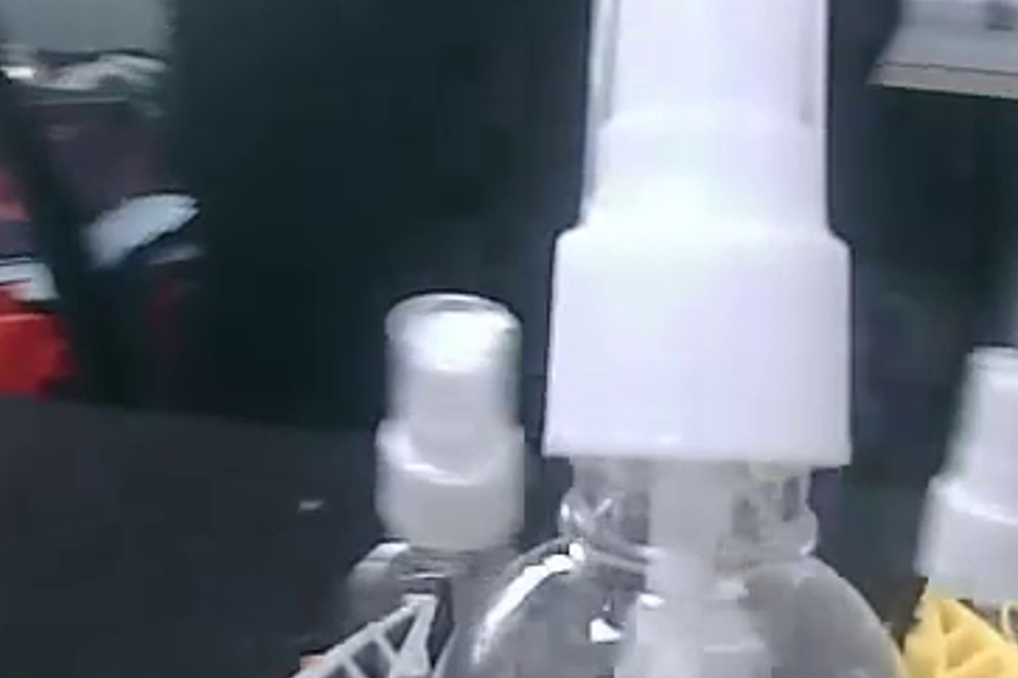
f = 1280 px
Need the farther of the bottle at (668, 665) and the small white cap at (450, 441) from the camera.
The small white cap
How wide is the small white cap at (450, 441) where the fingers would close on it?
2.3cm
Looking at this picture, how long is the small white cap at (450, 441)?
4.7cm
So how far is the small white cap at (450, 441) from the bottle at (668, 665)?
13.0cm
